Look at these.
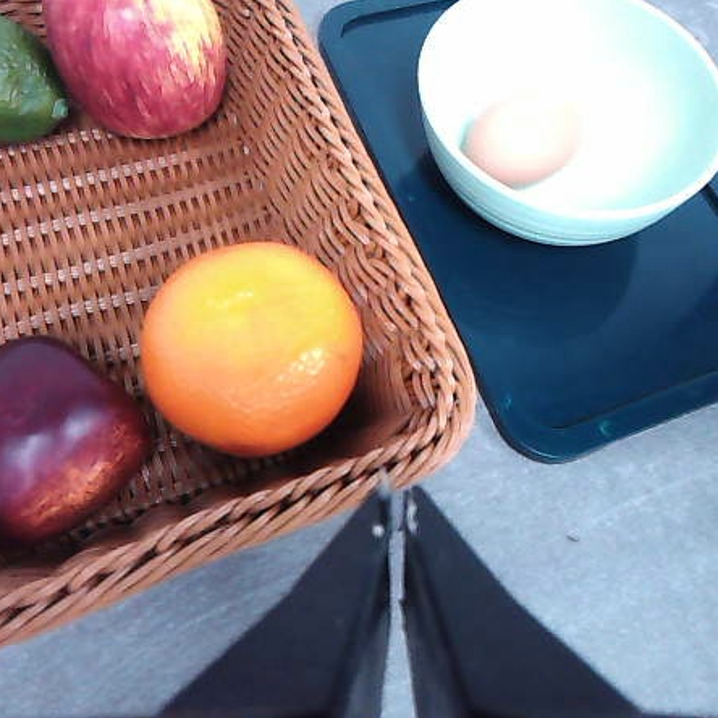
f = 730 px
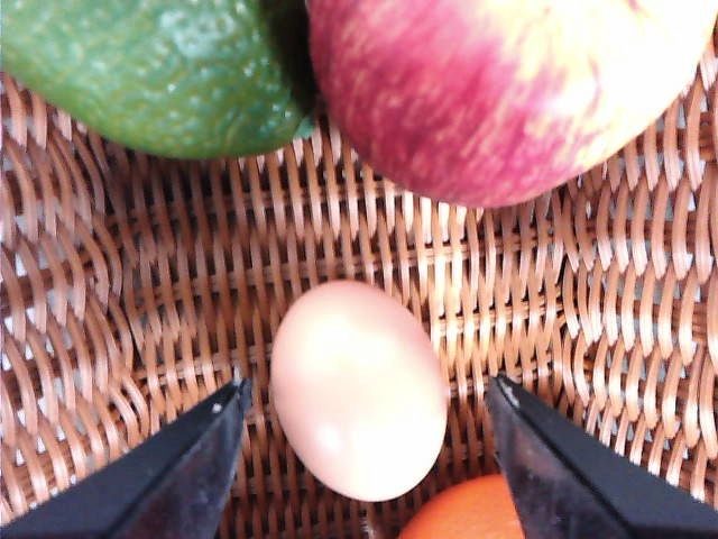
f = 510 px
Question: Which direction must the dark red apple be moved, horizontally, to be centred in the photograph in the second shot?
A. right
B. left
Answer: B

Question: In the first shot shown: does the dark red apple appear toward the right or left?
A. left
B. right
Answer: A

